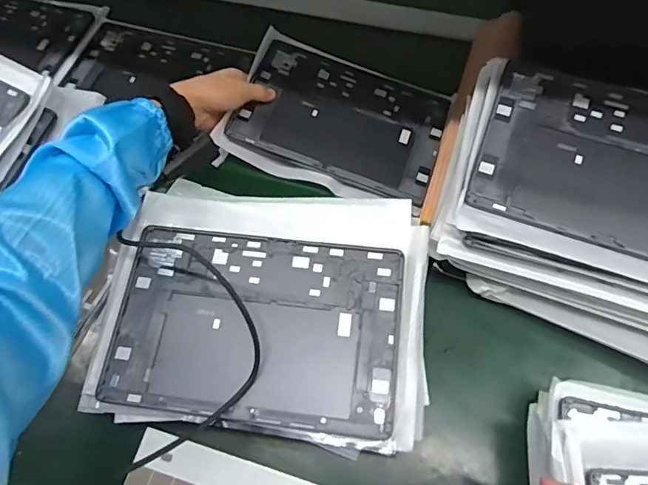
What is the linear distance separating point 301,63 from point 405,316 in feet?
1.235

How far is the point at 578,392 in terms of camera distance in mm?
414

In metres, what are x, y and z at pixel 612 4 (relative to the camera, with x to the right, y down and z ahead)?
(0.375, -0.309, 0.625)

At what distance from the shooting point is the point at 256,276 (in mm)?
457

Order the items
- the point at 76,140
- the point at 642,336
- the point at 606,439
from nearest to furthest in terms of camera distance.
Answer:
the point at 606,439, the point at 76,140, the point at 642,336

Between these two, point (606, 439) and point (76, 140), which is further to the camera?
point (76, 140)

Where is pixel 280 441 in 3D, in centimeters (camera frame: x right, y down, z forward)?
(-4.2, 19.2, 46.4)

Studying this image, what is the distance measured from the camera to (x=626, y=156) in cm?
44.9

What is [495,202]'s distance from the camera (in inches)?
17.42

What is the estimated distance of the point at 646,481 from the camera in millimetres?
366

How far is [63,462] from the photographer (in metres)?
0.469

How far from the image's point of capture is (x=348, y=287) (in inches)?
17.64

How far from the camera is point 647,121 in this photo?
463 millimetres

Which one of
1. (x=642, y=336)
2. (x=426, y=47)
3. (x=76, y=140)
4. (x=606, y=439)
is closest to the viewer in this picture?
(x=606, y=439)

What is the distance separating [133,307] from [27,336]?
0.105m

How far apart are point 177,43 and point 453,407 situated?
608 mm

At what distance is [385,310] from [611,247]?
20.6cm

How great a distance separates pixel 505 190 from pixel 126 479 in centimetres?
44.8

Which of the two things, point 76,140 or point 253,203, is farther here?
point 253,203

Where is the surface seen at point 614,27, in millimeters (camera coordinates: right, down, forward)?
(379, -280, 628)

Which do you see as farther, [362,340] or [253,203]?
[253,203]

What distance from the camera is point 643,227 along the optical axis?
0.431 m

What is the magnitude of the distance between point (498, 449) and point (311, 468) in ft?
0.582
